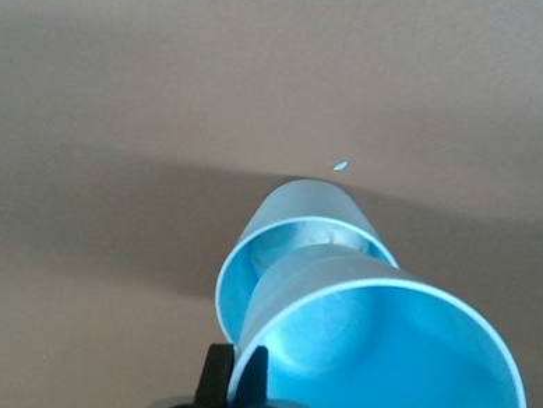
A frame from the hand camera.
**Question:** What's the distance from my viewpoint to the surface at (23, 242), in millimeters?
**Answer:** It's 305 millimeters away.

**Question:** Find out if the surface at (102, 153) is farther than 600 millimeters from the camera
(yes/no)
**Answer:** no

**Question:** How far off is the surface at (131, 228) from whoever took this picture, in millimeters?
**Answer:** That's 298 millimeters.

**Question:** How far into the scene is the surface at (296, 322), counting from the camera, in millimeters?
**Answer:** Roughly 220 millimeters.

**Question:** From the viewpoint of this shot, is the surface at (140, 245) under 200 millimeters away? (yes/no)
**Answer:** no

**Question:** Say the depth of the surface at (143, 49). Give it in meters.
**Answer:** Around 0.264 meters.

